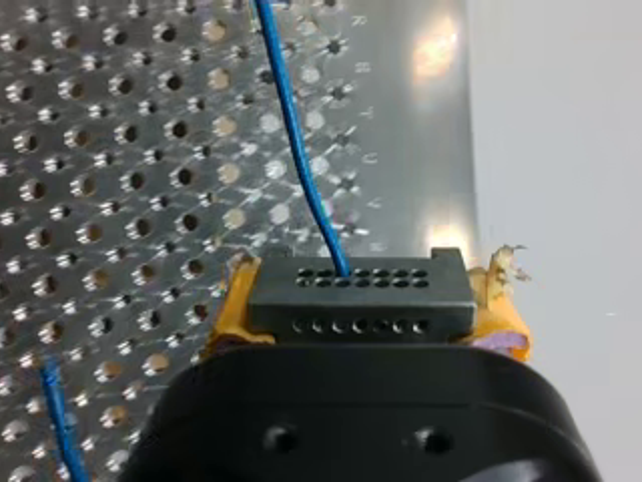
Question: Tell me how far into the scene point (25, 284) sits, measured from the camera.
A) 50.3 centimetres B) 26.2 centimetres
Answer: B

Question: Tell me how far into the scene the black connector @ (358, 292) sits, measured from the camera.
A) 5.4 centimetres B) 24.1 centimetres C) 51.0 centimetres D) 11.4 centimetres
Answer: D

Question: Tell me how far into the scene point (25, 452) sits, measured from the camera.
A) 38.8 centimetres B) 26.6 centimetres C) 18.3 centimetres
Answer: B

